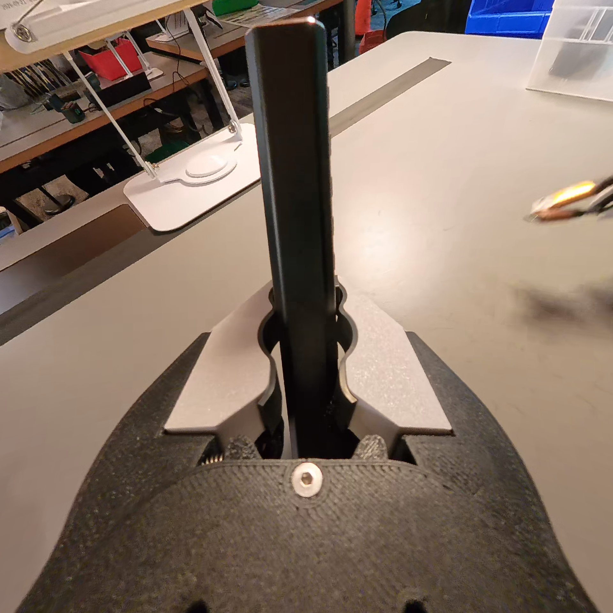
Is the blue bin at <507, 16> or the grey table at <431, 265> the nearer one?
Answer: It's the grey table.
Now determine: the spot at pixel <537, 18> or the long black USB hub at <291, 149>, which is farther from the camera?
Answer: That would be the spot at pixel <537, 18>.
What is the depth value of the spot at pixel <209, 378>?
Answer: Depth: 7.6 centimetres.
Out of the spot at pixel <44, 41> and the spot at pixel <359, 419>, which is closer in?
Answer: The spot at pixel <359, 419> is closest.
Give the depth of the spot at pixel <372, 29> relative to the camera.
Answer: That's 340.9 centimetres.
